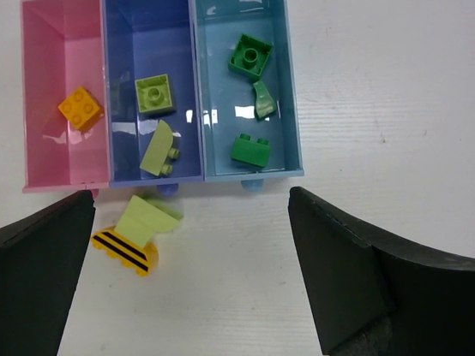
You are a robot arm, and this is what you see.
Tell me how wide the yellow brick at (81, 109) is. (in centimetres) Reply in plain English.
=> Measured across, the yellow brick at (81, 109) comes to 3.3cm.
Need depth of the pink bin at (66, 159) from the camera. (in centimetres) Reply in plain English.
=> From where the picture was taken, the pink bin at (66, 159) is about 34.1cm away.
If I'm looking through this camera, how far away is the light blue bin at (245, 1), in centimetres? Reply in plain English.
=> Measured from the camera, the light blue bin at (245, 1) is 31.0cm away.
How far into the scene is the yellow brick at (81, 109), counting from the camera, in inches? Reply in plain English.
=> In this image, the depth of the yellow brick at (81, 109) is roughly 12.9in.
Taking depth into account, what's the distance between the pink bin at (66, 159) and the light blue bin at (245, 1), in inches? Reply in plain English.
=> From the pink bin at (66, 159) to the light blue bin at (245, 1) it is 9.1in.
